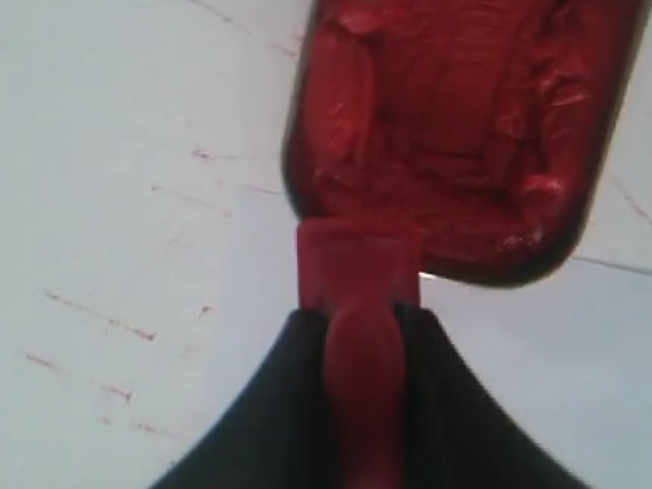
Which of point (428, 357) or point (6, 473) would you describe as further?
point (6, 473)

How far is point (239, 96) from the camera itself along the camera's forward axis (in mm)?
221

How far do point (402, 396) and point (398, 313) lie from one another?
1.7 cm

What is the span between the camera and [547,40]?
19.9 centimetres

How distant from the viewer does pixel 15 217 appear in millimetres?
240

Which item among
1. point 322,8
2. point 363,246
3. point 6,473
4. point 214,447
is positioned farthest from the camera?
point 6,473

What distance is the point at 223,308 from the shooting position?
0.239 metres

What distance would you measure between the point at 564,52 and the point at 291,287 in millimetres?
106

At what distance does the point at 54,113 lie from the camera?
231 mm

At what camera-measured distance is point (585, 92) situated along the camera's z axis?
199mm

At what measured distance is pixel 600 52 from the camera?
0.645 ft

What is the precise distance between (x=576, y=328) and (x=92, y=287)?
0.150 m

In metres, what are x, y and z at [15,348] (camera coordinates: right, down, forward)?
(-0.100, 0.033, 0.252)

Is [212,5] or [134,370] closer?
[212,5]

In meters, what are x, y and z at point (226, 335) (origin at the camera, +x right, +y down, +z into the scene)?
(-0.031, 0.028, 0.241)

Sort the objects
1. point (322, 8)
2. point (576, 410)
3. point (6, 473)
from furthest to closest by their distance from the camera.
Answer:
point (6, 473) → point (576, 410) → point (322, 8)

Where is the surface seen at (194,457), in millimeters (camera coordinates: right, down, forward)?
(-13, 22, 81)

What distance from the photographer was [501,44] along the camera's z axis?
202 mm

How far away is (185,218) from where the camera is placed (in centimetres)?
23.3

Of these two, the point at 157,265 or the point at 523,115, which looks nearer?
the point at 523,115

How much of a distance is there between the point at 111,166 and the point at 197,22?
52 mm

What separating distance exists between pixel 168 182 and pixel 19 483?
4.55 inches
